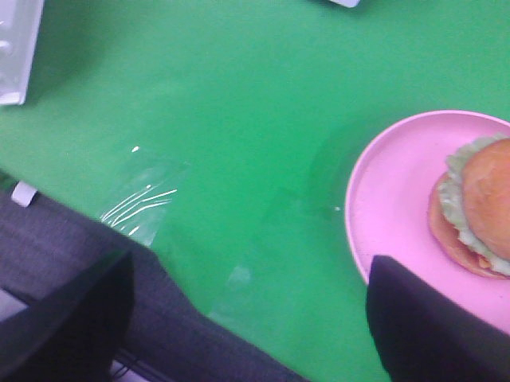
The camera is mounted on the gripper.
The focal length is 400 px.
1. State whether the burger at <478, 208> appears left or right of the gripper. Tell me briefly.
The burger at <478, 208>? right.
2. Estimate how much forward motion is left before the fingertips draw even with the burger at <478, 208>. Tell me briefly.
The burger at <478, 208> is 13.9 centimeters ahead.
